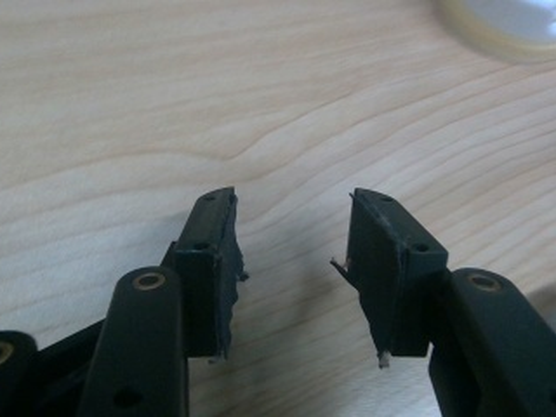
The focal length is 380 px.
Query: Along the viewing direction, how far away is point (353, 325)? Answer in meters. A rough figure will do. Digits only.
Result: 0.11
Query: Along the viewing direction, how far away is point (14, 75)? Answer in meters. A rough figure will do. Digits only.
Result: 0.13
Query: Along the viewing direction, how far away is point (47, 176)? Answer in meters. A rough figure will do. Digits only.
Result: 0.12
Query: Along the viewing direction, how far away is point (270, 350)? Answer in meters. A rough figure will do. Digits only.
Result: 0.10
Query: Along the viewing direction, how far away is point (513, 190)? Answer in meters. A rough figure will do. Digits only.
Result: 0.14
